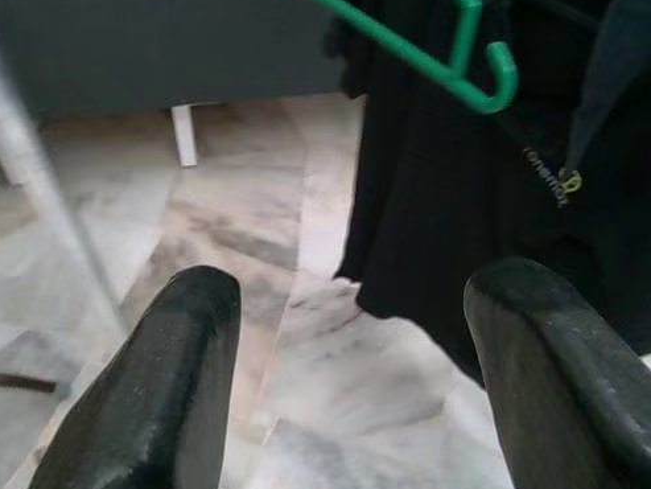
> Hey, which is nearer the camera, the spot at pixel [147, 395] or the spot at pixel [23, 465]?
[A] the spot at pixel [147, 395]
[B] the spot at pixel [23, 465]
A
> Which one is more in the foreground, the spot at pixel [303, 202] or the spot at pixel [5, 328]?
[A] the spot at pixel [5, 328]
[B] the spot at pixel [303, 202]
A
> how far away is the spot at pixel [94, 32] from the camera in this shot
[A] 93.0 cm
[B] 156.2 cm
A
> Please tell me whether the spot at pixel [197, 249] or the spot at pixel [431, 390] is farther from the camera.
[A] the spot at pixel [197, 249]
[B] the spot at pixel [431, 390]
A
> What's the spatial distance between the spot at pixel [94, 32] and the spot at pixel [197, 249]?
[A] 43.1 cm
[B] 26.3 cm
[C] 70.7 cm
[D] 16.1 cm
A
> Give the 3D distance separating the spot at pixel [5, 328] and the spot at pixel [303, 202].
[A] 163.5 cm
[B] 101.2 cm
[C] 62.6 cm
C
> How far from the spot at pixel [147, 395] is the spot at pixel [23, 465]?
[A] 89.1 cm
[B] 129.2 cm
A
